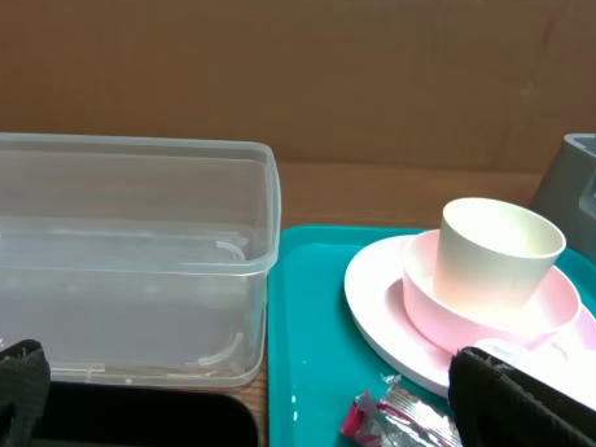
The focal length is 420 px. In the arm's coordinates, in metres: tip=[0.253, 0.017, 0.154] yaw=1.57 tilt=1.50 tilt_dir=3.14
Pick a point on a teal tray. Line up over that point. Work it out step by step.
Teal tray: pixel (325, 364)
Where the gripper would land: below the picture
Gap right in the picture: about 0.060 m
Gap up in the picture: about 0.136 m
Picture right, in the arm's axes = (cos(yaw), sin(yaw)) = (cos(1.57), sin(1.57)) = (0.001, 1.000)
Picture up, in the arm's axes = (-sin(yaw), cos(yaw)) = (-1.000, 0.001)
Move = gap right * picture right + gap up * picture up = 0.060 * (0.001, 1.000) + 0.136 * (-1.000, 0.001) = (-0.136, 0.060) m
New position = tip + move = (0.253, 0.017) + (-0.136, 0.060) = (0.117, 0.077) m
Length of the move = sqrt((-0.136)^2 + 0.060^2) = 0.149 m
Lined up before moving (within 0.02 m)? 0.149 >= 0.02, so no
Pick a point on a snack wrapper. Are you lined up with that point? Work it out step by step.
Snack wrapper: pixel (393, 421)
Where the gripper would land: below the picture
Gap right in the picture: about 0.078 m
Gap up in the picture: about 0.066 m
Picture right, in the arm's axes = (cos(yaw), sin(yaw)) = (cos(1.57), sin(1.57)) = (0.001, 1.000)
Picture up, in the arm's axes = (-sin(yaw), cos(yaw)) = (-1.000, 0.001)
Move = gap right * picture right + gap up * picture up = 0.078 * (0.001, 1.000) + 0.066 * (-1.000, 0.001) = (-0.066, 0.078) m
New position = tip + move = (0.253, 0.017) + (-0.066, 0.078) = (0.187, 0.095) m
Length of the move = sqrt((-0.066)^2 + 0.078^2) = 0.102 m
Lined up (within 0.02 m)? 0.102 >= 0.02, so no
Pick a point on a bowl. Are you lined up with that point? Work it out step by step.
Bowl: pixel (537, 318)
Where the gripper would land: below the picture
Gap right in the picture: about 0.207 m
Gap up in the picture: about 0.152 m
Picture right, in the arm's axes = (cos(yaw), sin(yaw)) = (cos(1.57), sin(1.57)) = (0.001, 1.000)
Picture up, in the arm's axes = (-sin(yaw), cos(yaw)) = (-1.000, 0.001)
Move = gap right * picture right + gap up * picture up = 0.207 * (0.001, 1.000) + 0.152 * (-1.000, 0.001) = (-0.152, 0.207) m
New position = tip + move = (0.253, 0.017) + (-0.152, 0.207) = (0.101, 0.224) m
Length of the move = sqrt((-0.152)^2 + 0.207^2) = 0.257 m
Lined up (within 0.02 m)? 0.257 >= 0.02, so no
